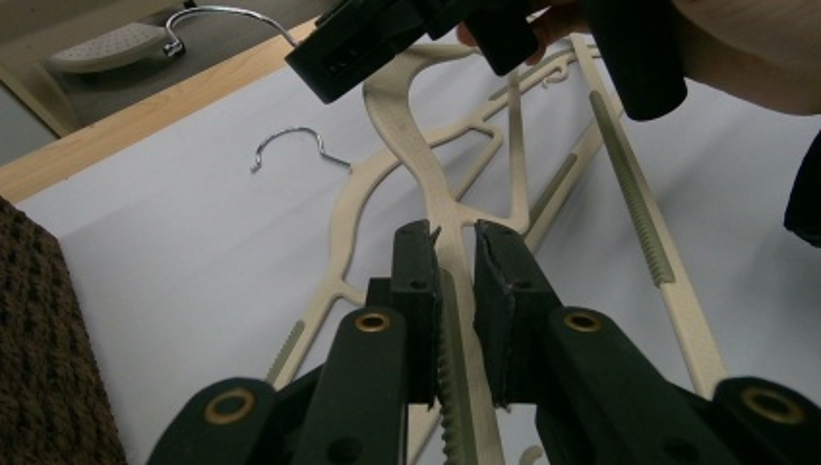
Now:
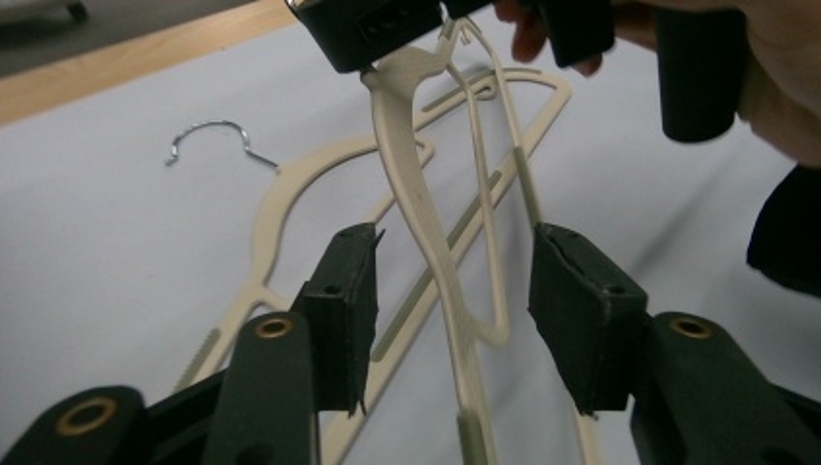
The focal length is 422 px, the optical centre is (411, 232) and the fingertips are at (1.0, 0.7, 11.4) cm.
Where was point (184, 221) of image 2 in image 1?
[269, 223]
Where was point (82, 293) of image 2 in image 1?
[186, 292]
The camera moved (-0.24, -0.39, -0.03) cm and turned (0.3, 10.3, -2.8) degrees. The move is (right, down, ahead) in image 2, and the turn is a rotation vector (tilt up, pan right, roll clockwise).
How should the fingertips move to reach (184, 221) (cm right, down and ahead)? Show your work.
Same point in image 1: (269, 223)
Lens distortion: small
Without the rotation = (269, 223) rotated by (-0.3, -10.3, 2.8) degrees = (179, 215)
Disparity in y = 215 − 221 = -6 px, too small to triangulate
Estimated depth ≈ 24.3 cm
Right of the camera = (x − centre x) × depth / focal length = (184 − 411) × 24.3 / 422 = -13.1 cm
Down from the camera = (y − centre y) × depth / focal length = (221 − 232) × 24.3 / 422 = -0.6 cm
From the fingertips = (right, down, depth) − fingertips = (-13.1, -0.6, 24.3) − (1.0, 0.7, 11.4) = (-14.1, -1.3, 12.9) cm
Between the fingers? no
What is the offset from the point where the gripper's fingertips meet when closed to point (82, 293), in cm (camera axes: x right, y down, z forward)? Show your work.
Same point in image 1: (186, 292)
Lens distortion: small
Without the rotation = (186, 292) rotated by (-0.3, -10.3, 2.8) degrees = (73, 287)
Disparity in x = 73 − 82 = -9 px, too small to triangulate
Estimated depth ≈ 21.3 cm
Right of the camera ≈ -16.8 cm
Down from the camera ≈ 3.1 cm
From the fingertips = (right, down, depth) − fingertips = (-16.8, 3.1, 21.3) − (1.0, 0.7, 11.4) = (-17.8, 2.4, 9.9) cm
Between the fingers? no
